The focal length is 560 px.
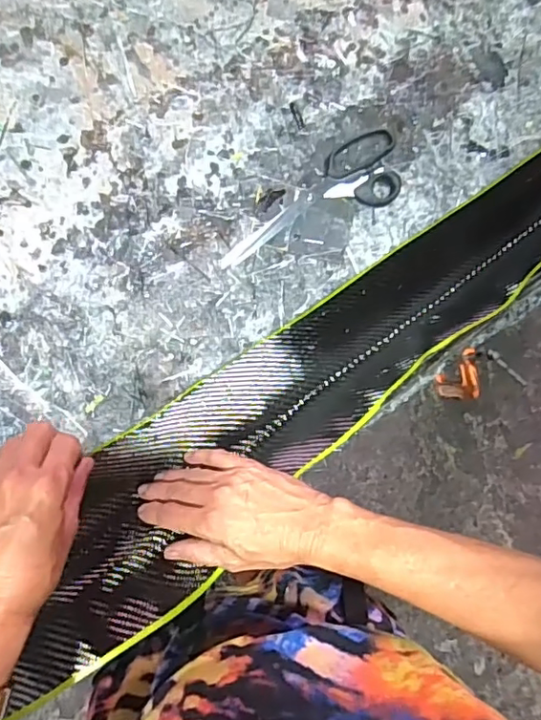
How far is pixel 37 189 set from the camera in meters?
0.60

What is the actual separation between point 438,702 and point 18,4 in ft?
2.43

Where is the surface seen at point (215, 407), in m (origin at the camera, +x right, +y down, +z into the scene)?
(-0.052, 0.045, 0.530)

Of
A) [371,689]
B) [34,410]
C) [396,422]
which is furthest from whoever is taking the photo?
[396,422]

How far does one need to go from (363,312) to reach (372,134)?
23.9cm

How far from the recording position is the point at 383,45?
0.67m

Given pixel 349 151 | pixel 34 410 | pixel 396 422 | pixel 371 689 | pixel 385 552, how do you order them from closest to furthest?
1. pixel 371 689
2. pixel 385 552
3. pixel 34 410
4. pixel 349 151
5. pixel 396 422

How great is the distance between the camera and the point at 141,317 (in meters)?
0.60

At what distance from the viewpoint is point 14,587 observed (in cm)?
34.1

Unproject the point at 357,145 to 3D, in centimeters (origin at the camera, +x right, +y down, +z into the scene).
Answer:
(10.1, -25.2, 65.2)

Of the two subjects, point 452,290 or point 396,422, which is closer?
point 452,290

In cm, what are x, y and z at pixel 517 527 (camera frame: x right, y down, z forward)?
(67.2, 45.6, 151.2)

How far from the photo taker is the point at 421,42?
0.68m

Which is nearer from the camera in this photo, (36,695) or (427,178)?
(36,695)

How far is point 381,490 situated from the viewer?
144.2 cm

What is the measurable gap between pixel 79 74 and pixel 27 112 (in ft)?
0.23

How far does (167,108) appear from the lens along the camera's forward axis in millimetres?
625

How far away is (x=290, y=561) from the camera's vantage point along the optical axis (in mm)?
431

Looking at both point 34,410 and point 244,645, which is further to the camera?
point 34,410

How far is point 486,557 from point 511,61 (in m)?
0.62

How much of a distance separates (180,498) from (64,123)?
1.407 feet

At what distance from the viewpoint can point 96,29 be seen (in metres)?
0.61

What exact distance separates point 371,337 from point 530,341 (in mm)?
1173
